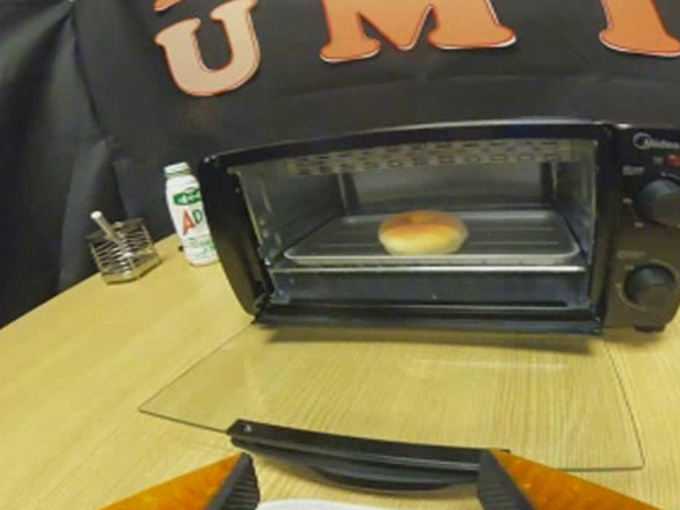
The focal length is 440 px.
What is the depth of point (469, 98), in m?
0.761
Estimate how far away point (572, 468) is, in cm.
21.9
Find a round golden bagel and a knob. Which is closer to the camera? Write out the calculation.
Round golden bagel: pixel (421, 232), depth ≈ 36.3 cm
Knob: pixel (661, 198), depth ≈ 21.5 cm
Depths: 21.5 < 36.3
Closer to the camera: knob
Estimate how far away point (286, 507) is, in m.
0.215
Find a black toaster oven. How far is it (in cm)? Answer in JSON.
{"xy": [505, 280], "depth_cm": 32.2}
